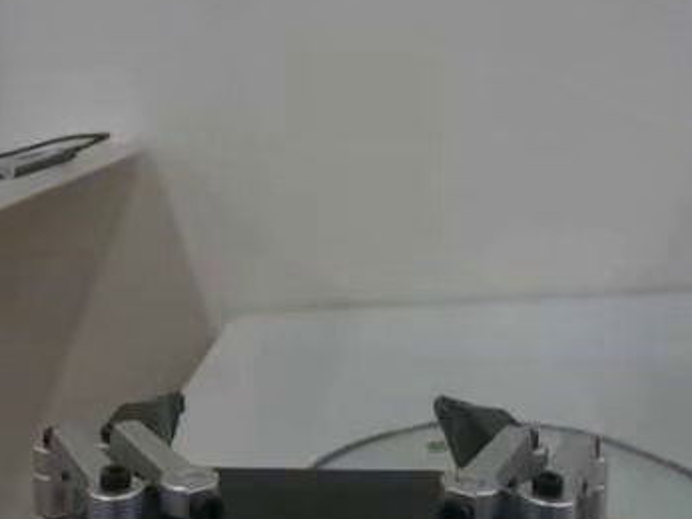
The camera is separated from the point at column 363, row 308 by 0.716 meters.
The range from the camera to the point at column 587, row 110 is 0.647 meters.
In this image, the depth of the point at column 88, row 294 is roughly 0.752 meters.
